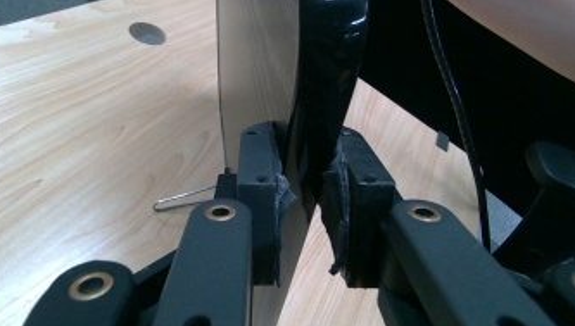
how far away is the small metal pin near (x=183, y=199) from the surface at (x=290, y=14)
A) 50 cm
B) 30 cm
B
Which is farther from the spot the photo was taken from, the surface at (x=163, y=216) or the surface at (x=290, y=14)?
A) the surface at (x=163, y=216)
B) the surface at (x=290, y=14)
A
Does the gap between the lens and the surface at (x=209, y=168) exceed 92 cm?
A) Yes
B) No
B
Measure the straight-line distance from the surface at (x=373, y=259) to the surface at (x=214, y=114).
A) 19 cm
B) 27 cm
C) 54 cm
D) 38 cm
D
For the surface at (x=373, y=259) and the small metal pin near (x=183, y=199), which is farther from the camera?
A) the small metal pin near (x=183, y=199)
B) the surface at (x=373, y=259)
A
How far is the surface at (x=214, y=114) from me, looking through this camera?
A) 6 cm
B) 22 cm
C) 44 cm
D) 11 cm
C
